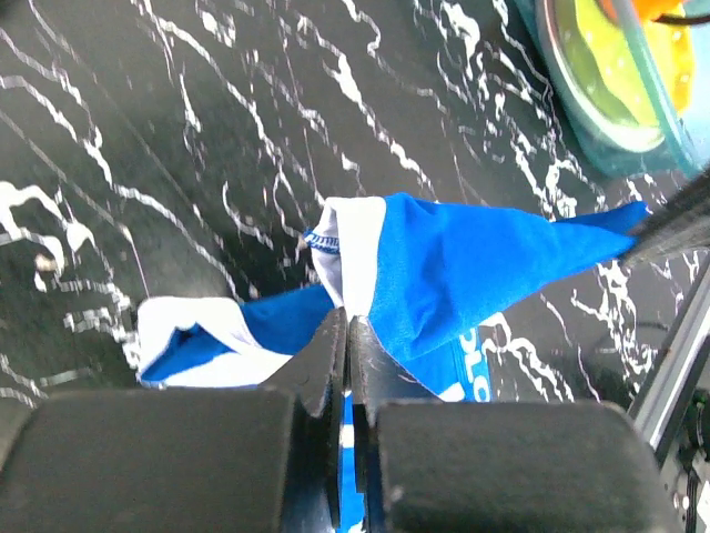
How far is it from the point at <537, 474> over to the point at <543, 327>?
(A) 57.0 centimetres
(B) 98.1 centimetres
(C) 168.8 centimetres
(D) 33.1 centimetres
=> D
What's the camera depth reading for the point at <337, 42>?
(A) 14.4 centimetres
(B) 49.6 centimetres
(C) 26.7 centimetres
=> C
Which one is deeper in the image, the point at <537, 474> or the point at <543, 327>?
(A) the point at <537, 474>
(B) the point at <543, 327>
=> B
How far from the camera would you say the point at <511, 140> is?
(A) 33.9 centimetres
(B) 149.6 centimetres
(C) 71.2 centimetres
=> A
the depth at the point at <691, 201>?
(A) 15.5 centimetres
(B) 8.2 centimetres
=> A
